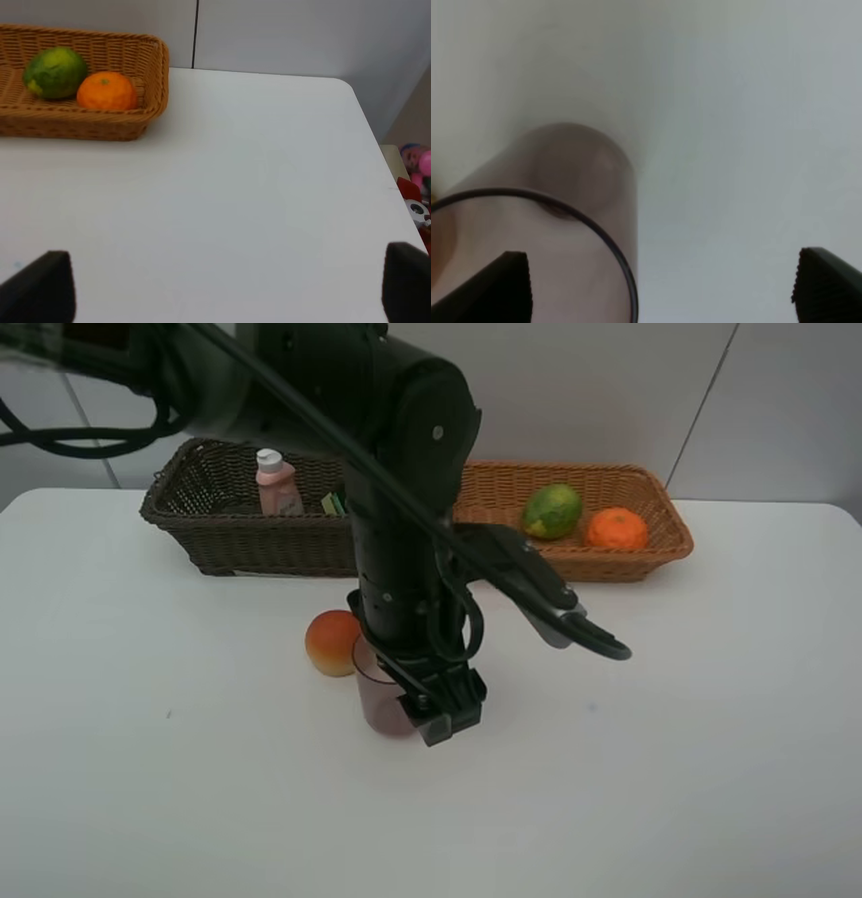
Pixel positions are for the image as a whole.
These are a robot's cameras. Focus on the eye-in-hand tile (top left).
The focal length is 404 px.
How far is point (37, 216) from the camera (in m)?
0.448
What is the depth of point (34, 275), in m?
0.100
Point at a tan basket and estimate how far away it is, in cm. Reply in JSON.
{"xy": [158, 81], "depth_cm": 56.0}
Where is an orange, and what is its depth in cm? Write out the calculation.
Position in the image: (106, 91)
Edge pixels: (77, 91), (137, 91)
Size in the image = 137 - 77 = 60 px
Real size ≈ 7.4 cm
Depth = focal length * real size / size in the image = 404 * 7.4 / 60 = 49.8 cm
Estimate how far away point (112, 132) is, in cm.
52.4
